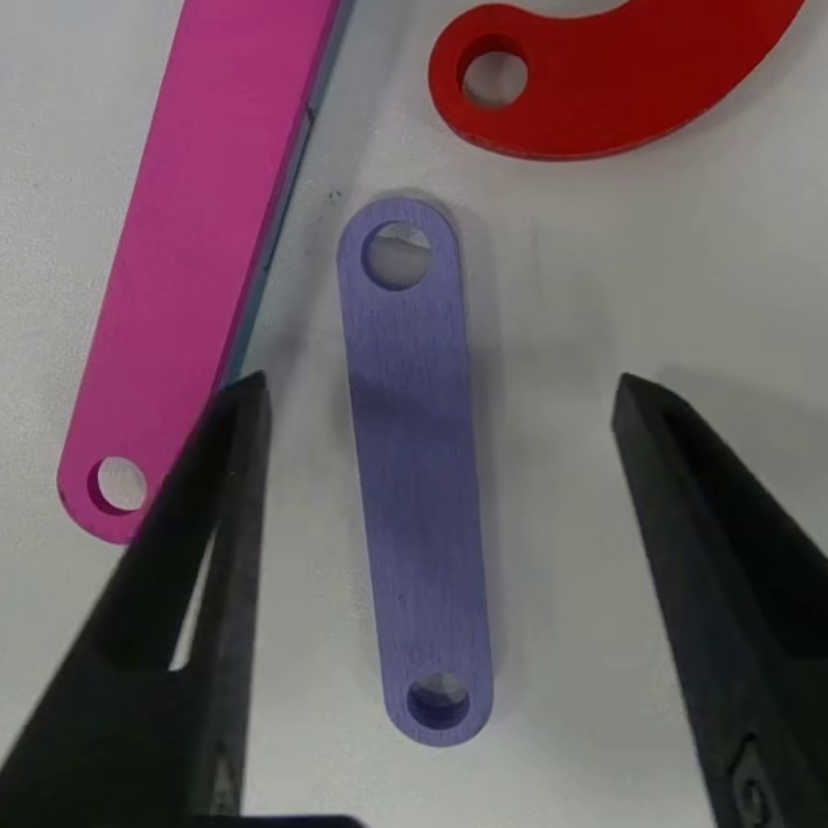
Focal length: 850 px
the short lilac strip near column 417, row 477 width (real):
2cm
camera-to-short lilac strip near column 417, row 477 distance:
13cm
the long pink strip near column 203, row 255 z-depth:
12cm
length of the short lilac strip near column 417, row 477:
9cm
